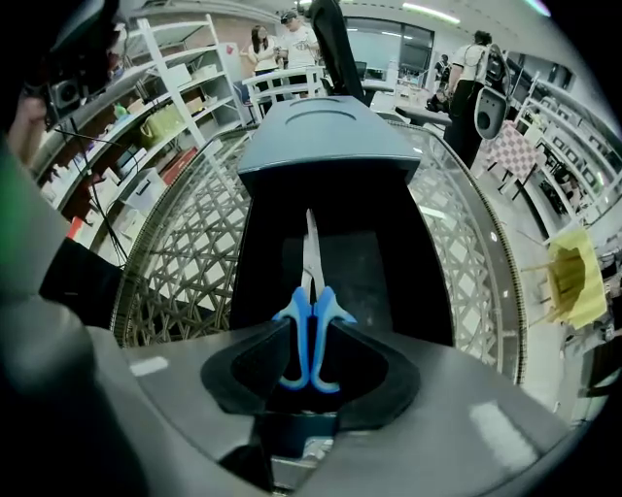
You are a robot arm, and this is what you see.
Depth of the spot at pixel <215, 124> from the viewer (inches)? 69.6
